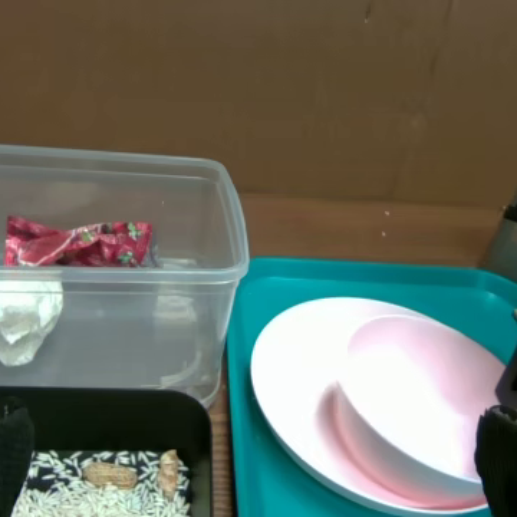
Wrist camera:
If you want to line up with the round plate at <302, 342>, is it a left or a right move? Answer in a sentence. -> To bring the tool in line with the round plate at <302, 342>, nudge it right.
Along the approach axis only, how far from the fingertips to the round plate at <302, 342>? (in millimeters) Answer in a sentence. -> Only counting the approach direction, the round plate at <302, 342> is forward of the fingertip plane by 217 millimeters.
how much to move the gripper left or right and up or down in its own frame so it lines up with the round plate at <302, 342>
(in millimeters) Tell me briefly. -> The gripper should go 35 millimeters right and 137 millimeters down.
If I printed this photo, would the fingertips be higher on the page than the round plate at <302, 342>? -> No.
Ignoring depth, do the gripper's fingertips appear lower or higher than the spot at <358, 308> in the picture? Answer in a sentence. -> The gripper's fingertips are lower in the picture.
